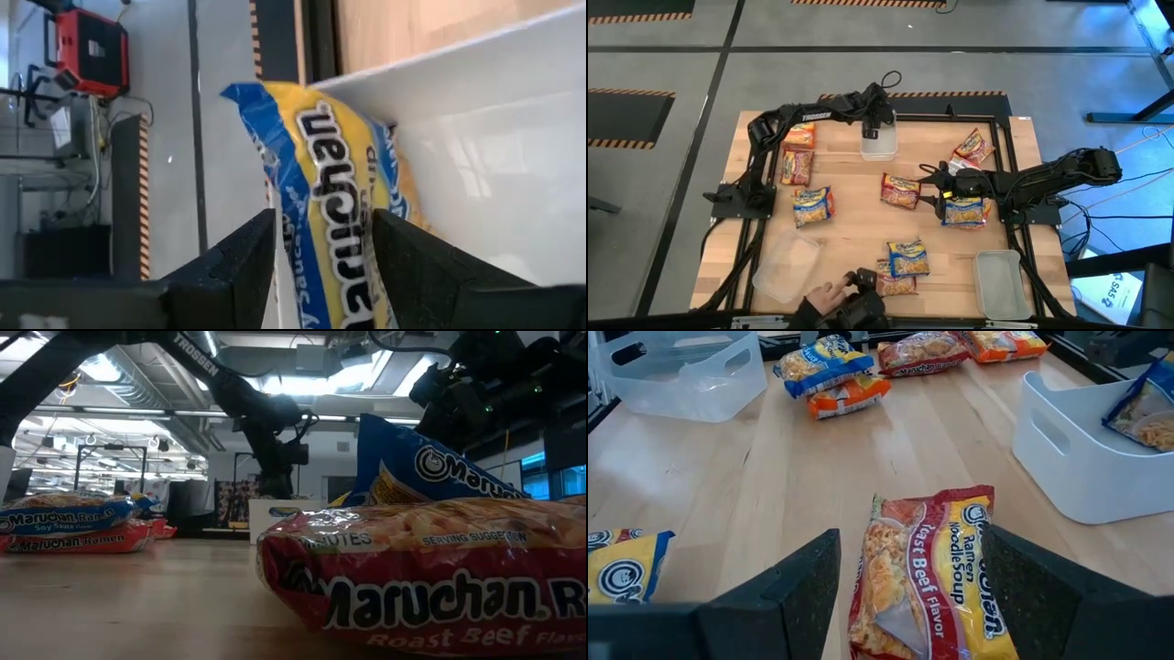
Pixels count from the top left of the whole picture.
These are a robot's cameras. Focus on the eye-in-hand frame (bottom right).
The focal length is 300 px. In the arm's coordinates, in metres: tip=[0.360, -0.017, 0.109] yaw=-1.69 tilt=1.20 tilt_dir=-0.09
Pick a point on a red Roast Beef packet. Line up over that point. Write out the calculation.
Red Roast Beef packet: pixel (925, 569)
Going straight down, the gripper lands at: (909, 641)
Offset right in the image ≈ 0.013 m
Offset up in the image ≈ 0.042 m
Image right, in the arm's axes = (cos(yaw), sin(yaw)) = (cos(-1.69), sin(-1.69)) = (-0.119, -0.993)
Image up, in the arm's axes = (-sin(yaw), cos(yaw)) = (0.993, -0.119)
Move = offset right · image right + offset up · image up = 0.013 · (-0.119, -0.993) + 0.042 · (0.993, -0.119) = (0.040, -0.018) m
New position = tip + move = (0.360, -0.017) + (0.040, -0.018) = (0.400, -0.035) m
Distance to move = √(0.040² + (-0.018)²) = 0.044 m
Lined up before the move (within 0.02 m)? 0.044 ≥ 0.02, so no
